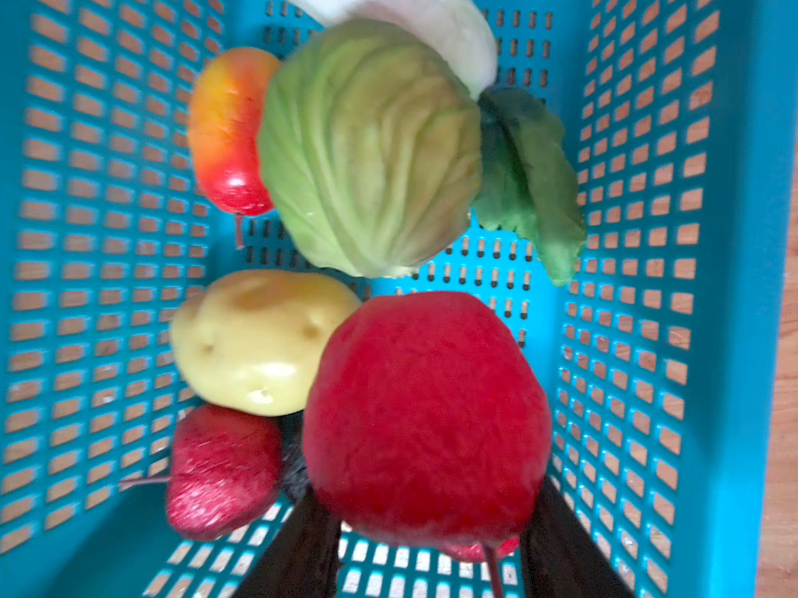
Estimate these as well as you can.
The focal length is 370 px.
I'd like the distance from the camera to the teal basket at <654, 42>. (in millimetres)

The teal basket at <654, 42> sits about 147 mm away.

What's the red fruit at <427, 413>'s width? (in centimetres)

I'd put it at 5.3 cm.

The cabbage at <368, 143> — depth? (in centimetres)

Close to 12.4 cm.

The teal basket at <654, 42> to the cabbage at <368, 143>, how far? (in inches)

It comes to 4.7 in.

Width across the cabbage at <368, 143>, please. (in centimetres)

8.6 cm, roughly.

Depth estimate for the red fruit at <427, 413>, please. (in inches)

Roughly 2.9 in from the viewpoint.

